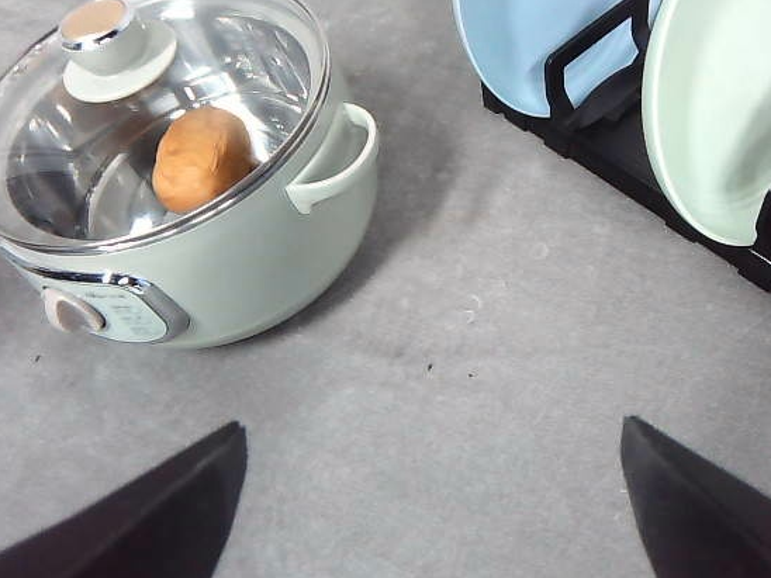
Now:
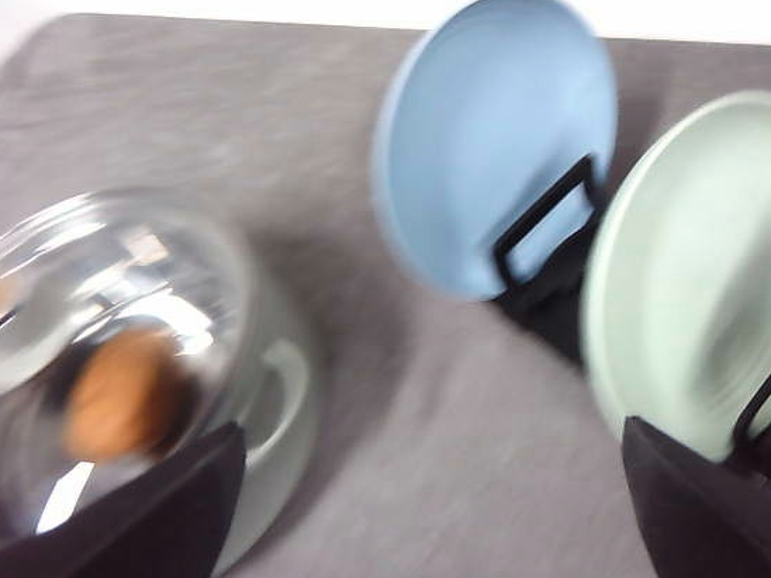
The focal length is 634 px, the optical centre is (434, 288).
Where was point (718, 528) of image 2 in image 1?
on the gripper
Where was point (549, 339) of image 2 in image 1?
[592, 155]
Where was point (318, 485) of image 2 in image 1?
[367, 270]
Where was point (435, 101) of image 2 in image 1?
out of view
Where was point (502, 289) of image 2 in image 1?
[552, 109]
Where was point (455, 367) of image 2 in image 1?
[499, 183]
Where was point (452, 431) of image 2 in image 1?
[494, 232]
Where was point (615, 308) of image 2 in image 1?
[674, 75]
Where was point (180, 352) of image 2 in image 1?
[246, 140]
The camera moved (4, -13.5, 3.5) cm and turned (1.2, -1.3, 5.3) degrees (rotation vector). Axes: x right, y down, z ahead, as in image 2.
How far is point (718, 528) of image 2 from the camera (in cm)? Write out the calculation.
Match in image 1: it moves with the camera, so can't triangulate
Estimated depth ≈ 9.1 cm
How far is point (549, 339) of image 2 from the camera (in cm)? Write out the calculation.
Match in image 1: (592, 155)
Lens distortion: small
With the camera's turn undone = (592, 155) rotated by (-1.2, 1.3, -5.3) degrees = (594, 153)
Shift in y = 153 − 339 = -186 px
Pixels from centre = 153 − 288 = -135 px
Depth = (focal length × move down − pixels from centre × move ahead) ÷ shift = (634 × (-13.5) − (-135) × 3.5) ÷ (-186) = (-8559 − (-472.5)) ÷ (-186) = -8086.5 ÷ (-186) = 43.5 cm
